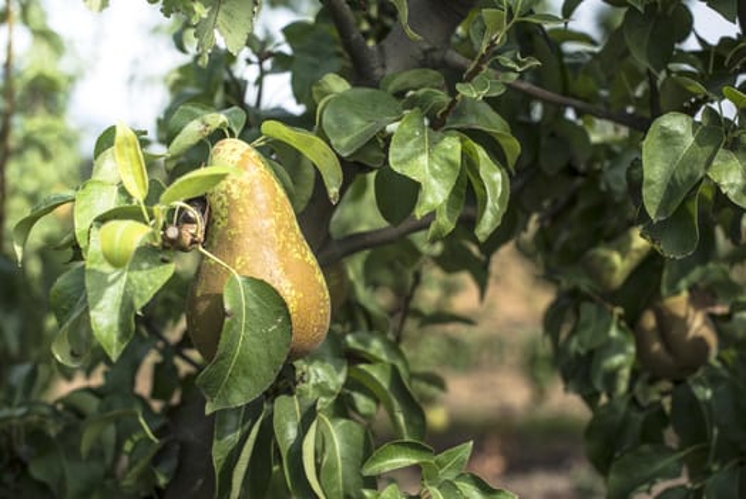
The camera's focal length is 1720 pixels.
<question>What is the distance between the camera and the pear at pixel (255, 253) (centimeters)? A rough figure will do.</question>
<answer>90 cm.</answer>
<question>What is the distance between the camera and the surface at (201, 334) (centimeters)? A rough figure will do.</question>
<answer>90 cm.</answer>
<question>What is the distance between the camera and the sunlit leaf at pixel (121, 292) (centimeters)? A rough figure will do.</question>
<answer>82 cm.</answer>
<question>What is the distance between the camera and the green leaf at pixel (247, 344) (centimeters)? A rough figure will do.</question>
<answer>86 cm.</answer>
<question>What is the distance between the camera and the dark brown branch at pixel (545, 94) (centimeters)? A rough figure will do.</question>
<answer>110 cm.</answer>
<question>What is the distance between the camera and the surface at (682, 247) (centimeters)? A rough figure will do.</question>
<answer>97 cm.</answer>
